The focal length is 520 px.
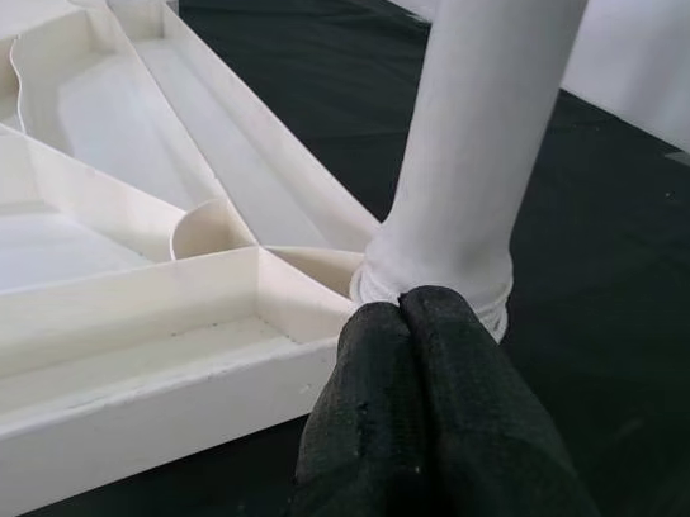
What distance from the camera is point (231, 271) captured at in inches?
7.45

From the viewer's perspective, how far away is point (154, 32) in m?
0.489

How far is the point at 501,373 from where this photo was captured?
0.067 m

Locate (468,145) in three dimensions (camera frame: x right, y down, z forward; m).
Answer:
(0.030, -0.028, 0.126)

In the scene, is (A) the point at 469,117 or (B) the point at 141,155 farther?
(B) the point at 141,155

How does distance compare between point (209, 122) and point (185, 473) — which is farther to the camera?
point (209, 122)

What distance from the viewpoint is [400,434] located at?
60 mm

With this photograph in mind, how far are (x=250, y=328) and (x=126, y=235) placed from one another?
3.10 inches

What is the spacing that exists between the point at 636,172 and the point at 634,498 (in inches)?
13.31

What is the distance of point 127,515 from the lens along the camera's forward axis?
0.495 feet

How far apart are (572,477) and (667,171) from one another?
0.490 metres

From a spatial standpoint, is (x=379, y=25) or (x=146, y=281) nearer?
(x=146, y=281)

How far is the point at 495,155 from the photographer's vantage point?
5.00 inches

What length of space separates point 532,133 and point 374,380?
8.8 centimetres

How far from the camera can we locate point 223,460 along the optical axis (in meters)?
0.168

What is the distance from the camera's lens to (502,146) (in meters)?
0.126

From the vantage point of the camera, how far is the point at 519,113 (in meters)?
0.123

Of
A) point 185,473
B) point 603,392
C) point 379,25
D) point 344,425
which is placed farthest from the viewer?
point 379,25

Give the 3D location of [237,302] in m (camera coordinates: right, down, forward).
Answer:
(-0.040, 0.016, 0.198)

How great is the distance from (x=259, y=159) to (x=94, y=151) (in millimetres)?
92

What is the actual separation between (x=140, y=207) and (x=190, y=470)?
0.371ft

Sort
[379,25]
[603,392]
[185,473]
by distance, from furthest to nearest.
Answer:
[379,25] > [603,392] > [185,473]

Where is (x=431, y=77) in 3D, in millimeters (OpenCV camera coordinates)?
(21, -45, 127)
